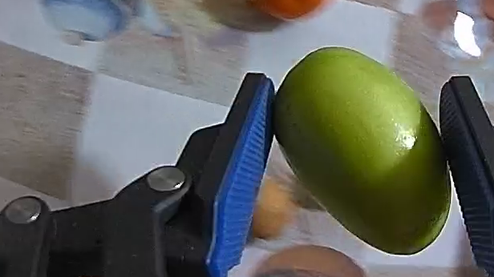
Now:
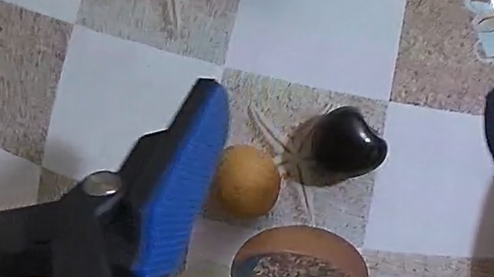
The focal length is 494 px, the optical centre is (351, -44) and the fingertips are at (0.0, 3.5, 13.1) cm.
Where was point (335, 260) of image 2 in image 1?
[339, 274]
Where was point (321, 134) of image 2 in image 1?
[325, 164]
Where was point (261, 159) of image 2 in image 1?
[274, 188]
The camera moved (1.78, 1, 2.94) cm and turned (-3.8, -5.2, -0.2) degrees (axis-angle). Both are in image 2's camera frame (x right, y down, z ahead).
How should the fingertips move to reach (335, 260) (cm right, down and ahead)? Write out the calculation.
In image 1: (339, 274)
Lens distortion: noticeable, but triangulation still works here
Corrected for the turn = (339, 274) rotated by (3.8, 5.2, 0.2) degrees = (382, 230)
Shift in x = 382 - 335 = 47 px
Pixels from centre = 382 - 351 = 31 px
Depth = (focal length * move right - pixels from centre * move ahead) / shift = (494 * 1.78 - 31 * 2.94) / 47 = (879.32 - 91.14) / 47 = 788.18 / 47 = 16.8 cm
Right of the camera: about -0.6 cm
Down from the camera: about 12.0 cm
From the fingertips = (right, down, depth) - fingertips = (-0.6, 12.0, 16.8) - (0.0, 3.5, 13.1) = (-0.6, 8.5, 3.7) cm
Between the fingers? no
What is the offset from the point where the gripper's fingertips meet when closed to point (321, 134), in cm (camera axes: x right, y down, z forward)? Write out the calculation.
In image 1: (325, 164)
Lens distortion: noticeable, but triangulation still works here
Corrected for the turn = (325, 164) rotated by (3.8, 5.2, 0.2) degrees = (369, 126)
Shift in x = 369 - 321 = 48 px
Pixels from centre = 369 - 351 = 18 px
Depth = (focal length * move right - pixels from centre * move ahead) / shift = (494 * 1.78 - 18 * 2.94) / 48 = (879.32 - 52.92) / 48 = 826.4 / 48 = 17.2 cm
Right of the camera: about -1.1 cm
Down from the camera: about 6.5 cm
From the fingertips = (right, down, depth) - fingertips = (-1.1, 6.5, 17.2) - (0.0, 3.5, 13.1) = (-1.1, 3.0, 4.1) cm
Between the fingers? no
